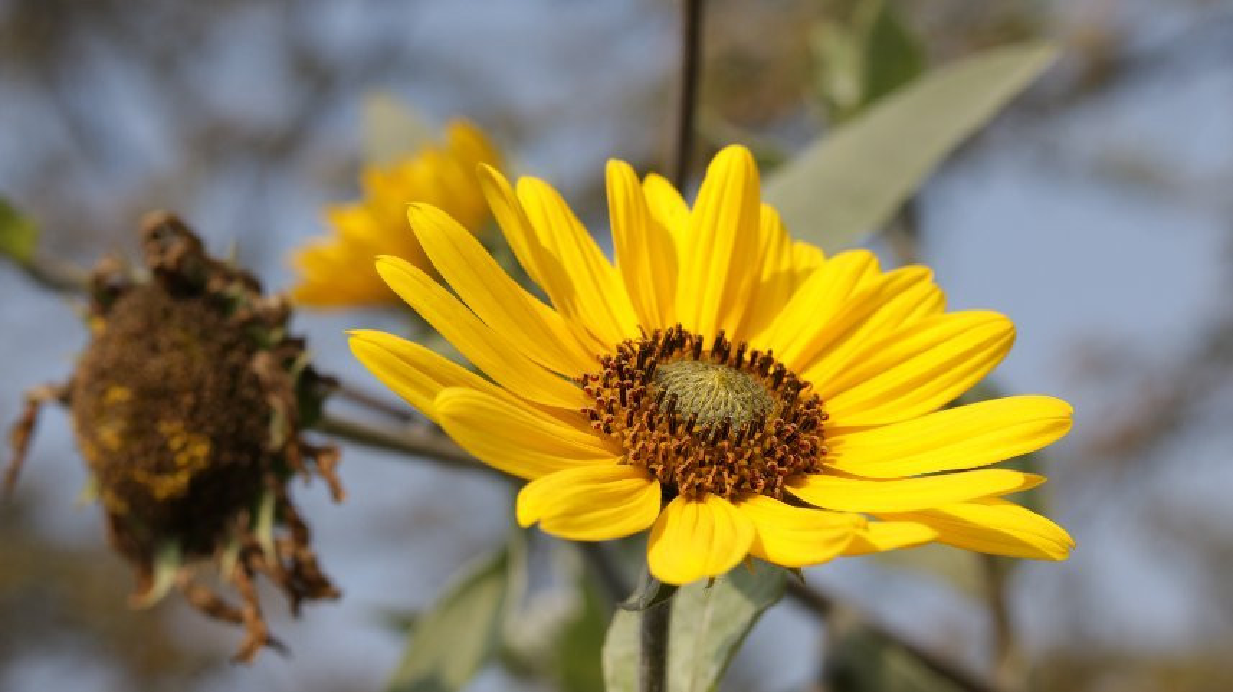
Prompt: Can you estimate how long the brown disc florets at [708, 415] is? [inches]
Response: 1.1

Prompt: Sanity check: how long is the sunflower at [714, 383] really? [inches]
Response: 2.8

Prompt: What depth does the camera see the green leaf at [895, 147] at? [inches]
Response: 9.6

Prompt: Along the viewing direction, how far away is the background flower at [387, 222]? [inches]
Response: 10.7

